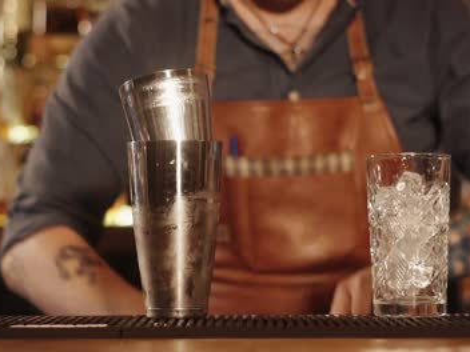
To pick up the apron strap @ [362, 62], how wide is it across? That'd be about 2.9 centimeters.
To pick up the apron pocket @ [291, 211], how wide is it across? That'd be about 18.3 centimeters.
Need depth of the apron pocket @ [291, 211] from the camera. Close to 208.2 centimeters.
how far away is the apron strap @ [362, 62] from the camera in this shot Close to 219.8 centimeters.
